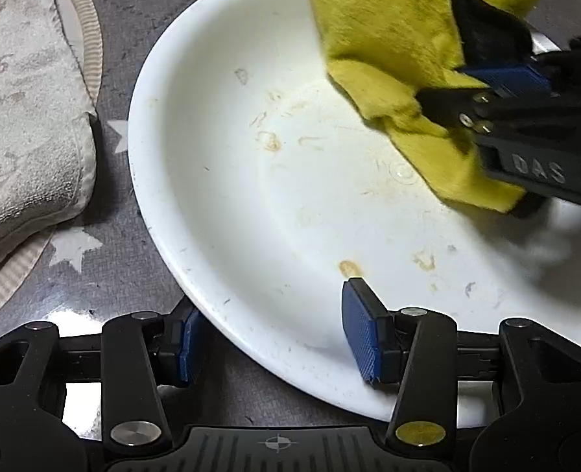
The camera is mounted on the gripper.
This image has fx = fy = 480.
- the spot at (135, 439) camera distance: 65 millimeters
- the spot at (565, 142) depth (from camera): 129 millimeters
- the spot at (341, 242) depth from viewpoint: 192 millimeters
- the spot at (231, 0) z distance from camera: 201 millimeters
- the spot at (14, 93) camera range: 208 millimeters
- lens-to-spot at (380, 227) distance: 197 millimeters
